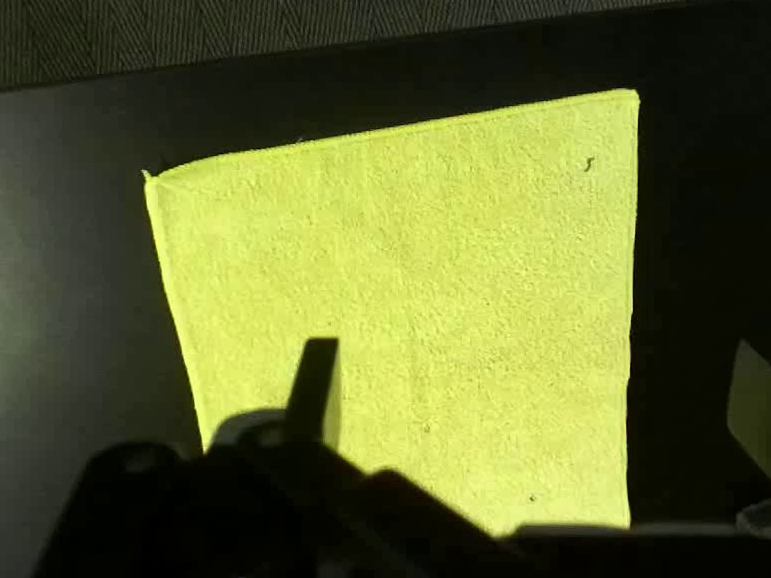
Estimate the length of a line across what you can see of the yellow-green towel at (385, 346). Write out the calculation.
Real size ~ 31.5 cm
Endpoints: (190, 379), (631, 305)
Apparent size = sqrt((631 - 190)**2 + (379 - 305)**2) = 447 px
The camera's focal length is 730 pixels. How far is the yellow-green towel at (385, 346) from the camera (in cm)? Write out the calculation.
Depth = focal length * real size / apparent size = 730 * 31.5 / 447 = 51.4 cm
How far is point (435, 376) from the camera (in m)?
0.528
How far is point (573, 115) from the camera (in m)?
0.472
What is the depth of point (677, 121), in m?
0.481
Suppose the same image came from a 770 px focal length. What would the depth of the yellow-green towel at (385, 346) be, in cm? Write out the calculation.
Depth = focal length * real size / apparent size = 770 * 31.5 / 447 = 54.3 cm
